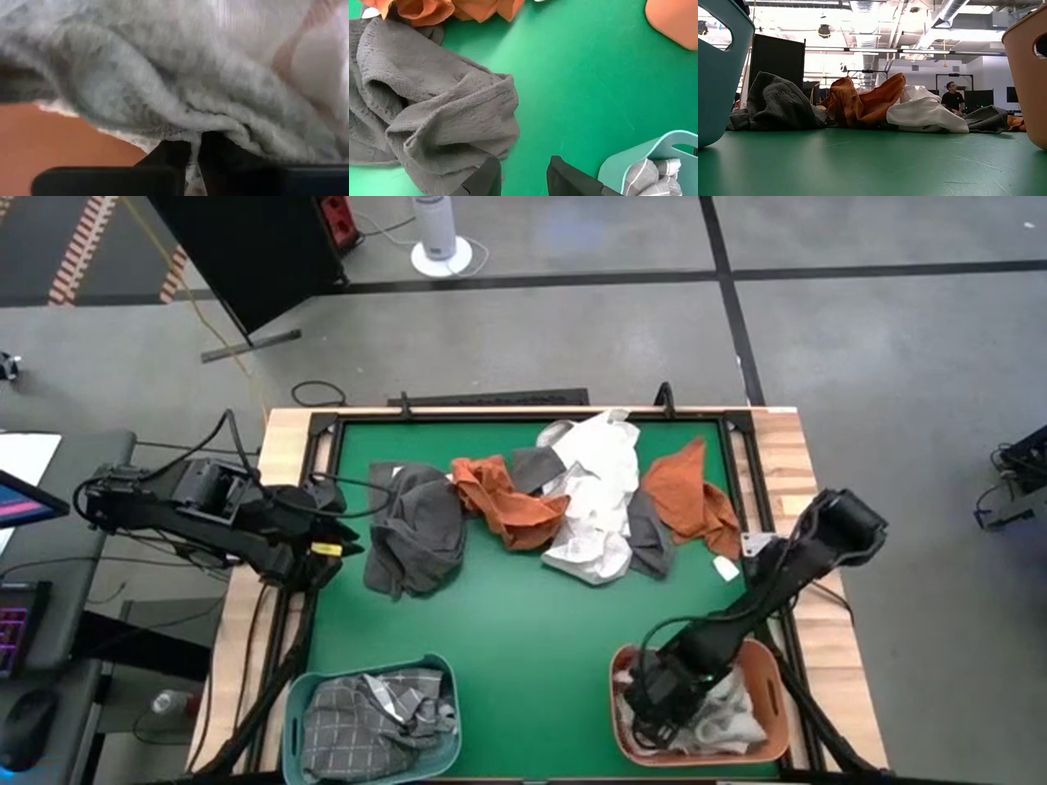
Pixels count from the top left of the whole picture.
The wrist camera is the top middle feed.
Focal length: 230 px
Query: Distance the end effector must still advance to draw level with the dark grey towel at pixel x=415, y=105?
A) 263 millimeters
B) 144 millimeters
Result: B
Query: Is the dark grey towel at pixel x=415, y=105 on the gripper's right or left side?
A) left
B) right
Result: A
